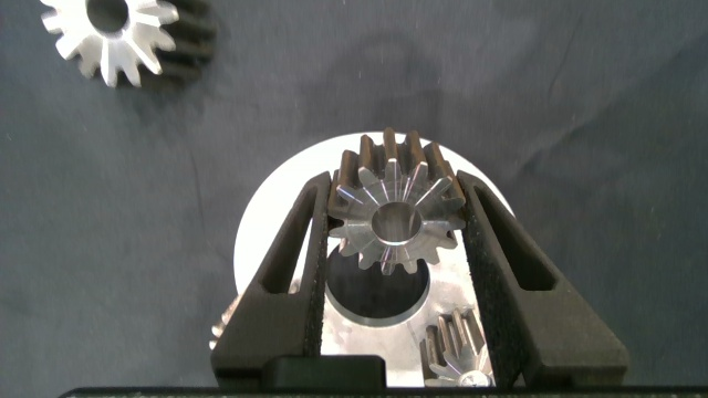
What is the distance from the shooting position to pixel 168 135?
166 mm

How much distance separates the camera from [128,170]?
0.173 m

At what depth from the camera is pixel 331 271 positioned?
6.96 inches

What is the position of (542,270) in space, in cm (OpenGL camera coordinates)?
(4.2, -1.6, -8.1)

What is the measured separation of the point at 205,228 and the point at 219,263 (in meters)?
0.020

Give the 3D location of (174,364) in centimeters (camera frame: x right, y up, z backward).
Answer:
(-10.4, -9.3, -20.2)

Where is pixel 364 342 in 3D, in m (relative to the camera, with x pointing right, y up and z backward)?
(0.003, -0.072, -0.181)

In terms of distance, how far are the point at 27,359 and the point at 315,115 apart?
0.225 metres

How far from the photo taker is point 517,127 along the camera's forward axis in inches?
6.00

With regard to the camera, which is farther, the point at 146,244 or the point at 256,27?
the point at 146,244

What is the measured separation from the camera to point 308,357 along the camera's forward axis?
61 mm

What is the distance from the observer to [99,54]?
129 millimetres

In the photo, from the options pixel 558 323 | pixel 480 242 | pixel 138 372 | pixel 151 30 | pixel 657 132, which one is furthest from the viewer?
pixel 138 372

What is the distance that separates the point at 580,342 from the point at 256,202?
13.8cm

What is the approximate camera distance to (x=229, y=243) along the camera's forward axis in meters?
0.179

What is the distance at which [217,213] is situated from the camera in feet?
0.574

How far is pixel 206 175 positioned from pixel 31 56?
9.3 cm

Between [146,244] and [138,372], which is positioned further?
[138,372]

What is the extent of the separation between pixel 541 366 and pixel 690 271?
0.156 metres

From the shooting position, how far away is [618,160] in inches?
6.01

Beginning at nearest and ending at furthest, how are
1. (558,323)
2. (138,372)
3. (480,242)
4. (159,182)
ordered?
(558,323) < (480,242) < (159,182) < (138,372)

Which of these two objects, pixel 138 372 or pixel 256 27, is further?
pixel 138 372

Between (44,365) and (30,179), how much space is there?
113 mm
